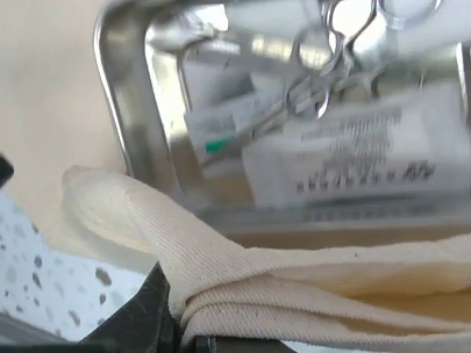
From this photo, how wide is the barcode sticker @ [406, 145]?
Roughly 5.4 cm

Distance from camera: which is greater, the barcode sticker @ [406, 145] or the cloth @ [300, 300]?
The barcode sticker

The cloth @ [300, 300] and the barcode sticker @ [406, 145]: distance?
Roughly 18.1 cm

